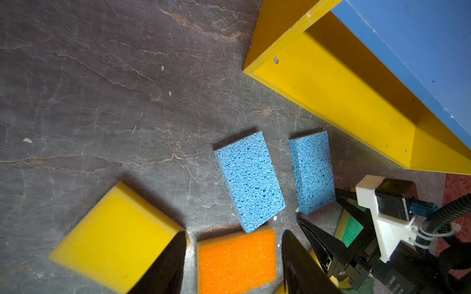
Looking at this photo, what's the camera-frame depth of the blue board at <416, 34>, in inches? 6.4 inches
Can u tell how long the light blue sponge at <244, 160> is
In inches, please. 4.7 inches
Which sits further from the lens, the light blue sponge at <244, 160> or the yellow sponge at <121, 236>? The light blue sponge
